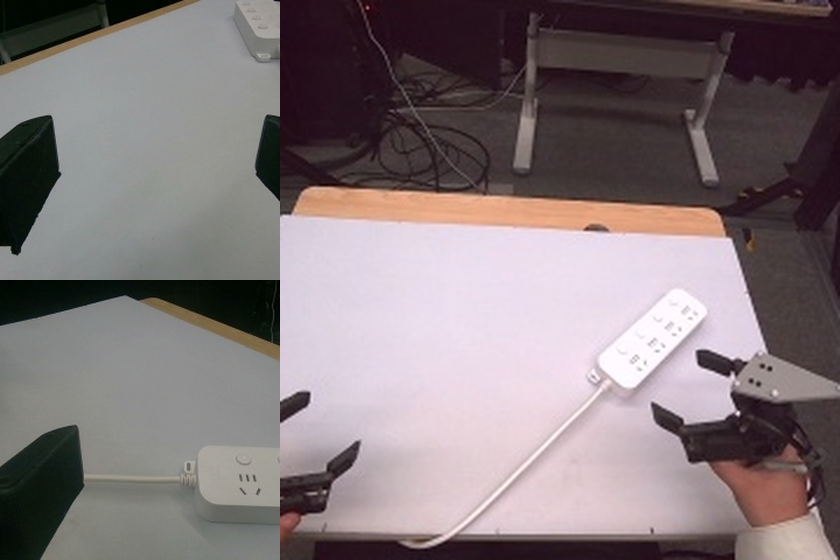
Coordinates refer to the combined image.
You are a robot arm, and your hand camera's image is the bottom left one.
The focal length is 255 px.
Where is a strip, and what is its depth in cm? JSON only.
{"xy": [258, 484], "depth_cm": 22.7}
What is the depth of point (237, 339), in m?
0.548
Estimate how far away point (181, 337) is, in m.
0.516
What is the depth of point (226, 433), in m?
0.319
